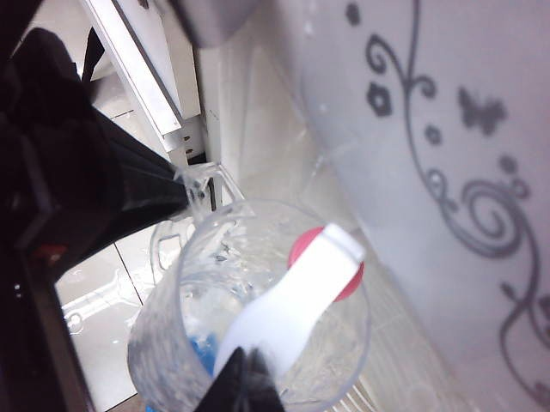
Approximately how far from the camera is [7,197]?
3.40 inches

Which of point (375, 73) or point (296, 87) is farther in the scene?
point (296, 87)

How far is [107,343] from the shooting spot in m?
0.968

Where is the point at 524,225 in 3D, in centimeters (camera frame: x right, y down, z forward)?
(3.3, 0.3, 5.3)

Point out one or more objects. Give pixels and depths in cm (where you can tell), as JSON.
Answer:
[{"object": "red collar", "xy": [302, 247]}, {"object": "white vertical switch", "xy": [292, 310], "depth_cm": 9.6}]

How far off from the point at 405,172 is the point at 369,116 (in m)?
0.013

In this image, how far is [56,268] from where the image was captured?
10.3 cm

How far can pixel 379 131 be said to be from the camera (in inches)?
2.90

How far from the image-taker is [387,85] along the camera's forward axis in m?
0.065

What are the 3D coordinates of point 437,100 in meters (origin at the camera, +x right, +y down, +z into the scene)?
(0.023, -0.015, 0.057)

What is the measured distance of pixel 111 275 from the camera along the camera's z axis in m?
0.987

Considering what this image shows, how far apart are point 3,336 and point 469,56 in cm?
10.5

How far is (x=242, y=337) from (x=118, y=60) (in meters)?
0.390

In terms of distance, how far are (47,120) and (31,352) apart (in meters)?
0.065

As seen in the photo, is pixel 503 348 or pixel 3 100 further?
pixel 3 100

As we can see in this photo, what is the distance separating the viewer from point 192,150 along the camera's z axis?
47.2cm

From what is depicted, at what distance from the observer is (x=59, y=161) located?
0.312 ft

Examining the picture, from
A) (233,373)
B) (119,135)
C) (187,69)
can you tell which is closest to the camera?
(233,373)
